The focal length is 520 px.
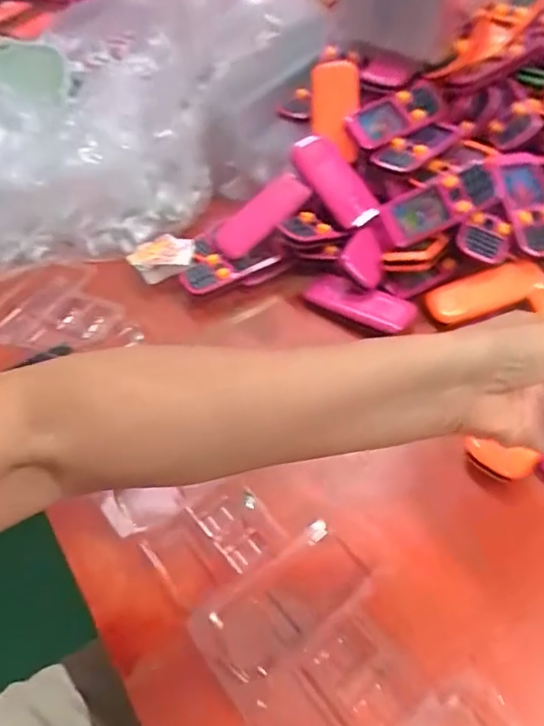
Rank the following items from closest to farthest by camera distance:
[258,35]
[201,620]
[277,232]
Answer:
[201,620], [277,232], [258,35]

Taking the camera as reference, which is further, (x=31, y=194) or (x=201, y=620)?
(x=31, y=194)

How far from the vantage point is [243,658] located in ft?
1.020

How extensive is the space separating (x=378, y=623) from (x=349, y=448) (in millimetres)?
128

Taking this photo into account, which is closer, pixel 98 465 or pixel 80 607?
pixel 98 465

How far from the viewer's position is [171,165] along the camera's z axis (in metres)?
0.549

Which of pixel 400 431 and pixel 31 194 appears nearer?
pixel 400 431

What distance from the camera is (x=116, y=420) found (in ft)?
0.828

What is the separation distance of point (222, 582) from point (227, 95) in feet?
1.578

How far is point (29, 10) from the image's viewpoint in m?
1.023

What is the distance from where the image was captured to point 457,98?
0.551 metres

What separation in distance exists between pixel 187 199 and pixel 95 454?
0.374 m

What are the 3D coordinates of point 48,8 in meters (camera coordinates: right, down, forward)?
(-0.403, -0.640, 0.958)

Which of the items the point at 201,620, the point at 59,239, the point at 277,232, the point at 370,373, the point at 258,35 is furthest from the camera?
the point at 258,35

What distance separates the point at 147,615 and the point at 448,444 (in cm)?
23.9

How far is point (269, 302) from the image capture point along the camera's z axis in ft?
1.717

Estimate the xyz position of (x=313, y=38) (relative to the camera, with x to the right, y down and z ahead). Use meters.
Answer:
(0.048, -0.366, 0.594)

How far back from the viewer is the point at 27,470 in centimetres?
24.6

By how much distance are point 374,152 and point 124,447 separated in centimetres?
38.8

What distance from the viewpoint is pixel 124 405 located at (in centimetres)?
25.3

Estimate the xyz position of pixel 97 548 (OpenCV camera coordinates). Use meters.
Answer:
(-0.118, 0.126, 0.354)

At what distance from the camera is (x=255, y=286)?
526 millimetres

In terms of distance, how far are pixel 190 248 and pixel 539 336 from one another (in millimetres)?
363
